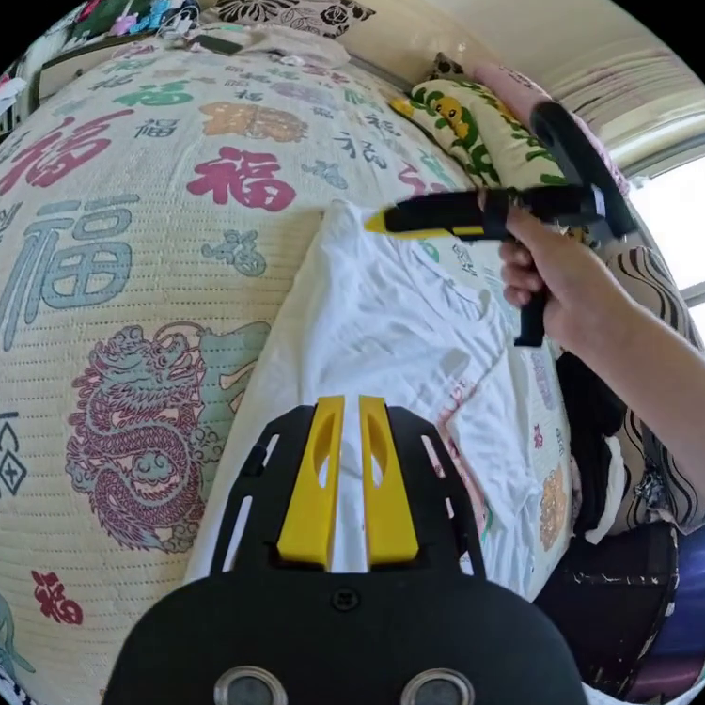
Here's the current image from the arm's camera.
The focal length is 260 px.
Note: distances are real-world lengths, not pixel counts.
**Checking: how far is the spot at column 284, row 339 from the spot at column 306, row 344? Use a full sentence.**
The estimated distance from the spot at column 306, row 344 to the spot at column 284, row 339 is 2.0 cm.

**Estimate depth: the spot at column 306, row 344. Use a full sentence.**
In camera coordinates, the spot at column 306, row 344 has a depth of 22.5 cm.

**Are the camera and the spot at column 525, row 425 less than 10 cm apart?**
No

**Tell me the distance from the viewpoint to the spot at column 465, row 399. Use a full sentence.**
The camera sees the spot at column 465, row 399 at a depth of 30.6 cm.

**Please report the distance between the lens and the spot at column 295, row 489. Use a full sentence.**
In this image, the depth of the spot at column 295, row 489 is roughly 7.1 cm.

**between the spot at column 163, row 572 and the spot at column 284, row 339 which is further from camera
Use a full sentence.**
Of the spot at column 163, row 572 and the spot at column 284, row 339, the more remote from the camera is the spot at column 284, row 339.

